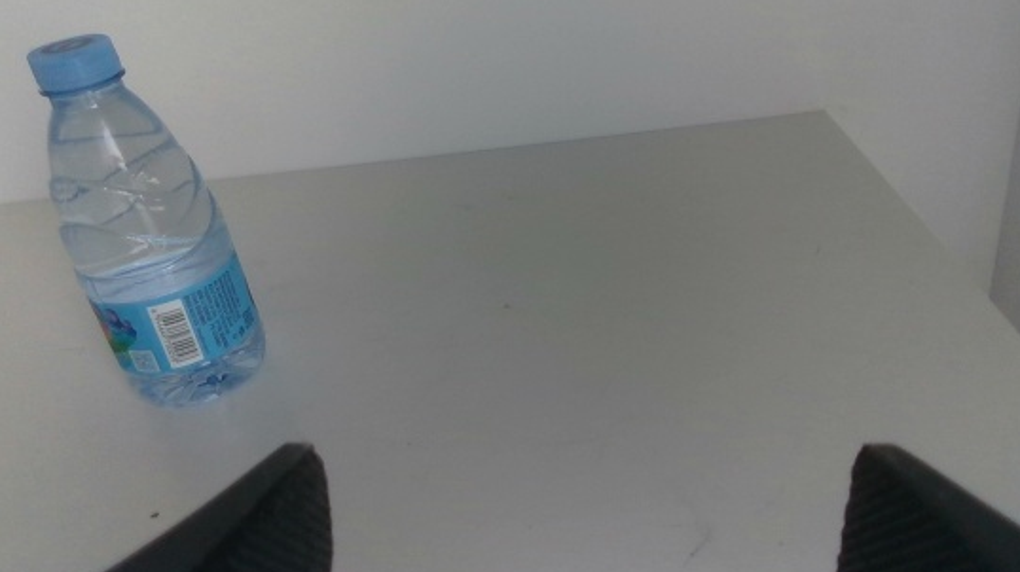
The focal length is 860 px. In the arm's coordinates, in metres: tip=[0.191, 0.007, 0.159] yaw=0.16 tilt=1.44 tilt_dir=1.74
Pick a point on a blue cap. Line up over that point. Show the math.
Blue cap: pixel (74, 63)
Going straight down, the gripper lands: below the picture
Error right in the picture ≈ -0.187 m
Error up in the picture ≈ 0.240 m
Picture right, in the arm's axes = (cos(yaw), sin(yaw)) = (cos(0.16), sin(0.16)) = (0.987, 0.159)
Picture up, in the arm's axes = (-sin(yaw), cos(yaw)) = (-0.159, 0.987)
Move = error right × picture right + error up × picture up = -0.187 × (0.987, 0.159) + 0.240 × (-0.159, 0.987) = (-0.223, 0.207) m
Target = tip + move = (0.191, 0.007) + (-0.223, 0.207) = (-0.032, 0.214) m
Distance to move = √((-0.223)² + 0.207²) = 0.304 m
Lined up before moving (within 0.02 m)? 0.304 ≥ 0.02, so no
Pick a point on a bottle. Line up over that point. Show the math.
Bottle: pixel (146, 237)
Going straight down, the gripper lands: below the picture
Error right in the picture ≈ -0.179 m
Error up in the picture ≈ 0.234 m
Picture right, in the arm's axes = (cos(yaw), sin(yaw)) = (cos(0.16), sin(0.16)) = (0.987, 0.159)
Picture up, in the arm's axes = (-sin(yaw), cos(yaw)) = (-0.159, 0.987)
Move = error right × picture right + error up × picture up = -0.179 × (0.987, 0.159) + 0.234 × (-0.159, 0.987) = (-0.214, 0.202) m
Target = tip + move = (0.191, 0.007) + (-0.214, 0.202) = (-0.023, 0.209) m
Distance to move = √((-0.214)² + 0.202²) = 0.294 m
Lined up before moving (within 0.02 m)? 0.294 ≥ 0.02, so no
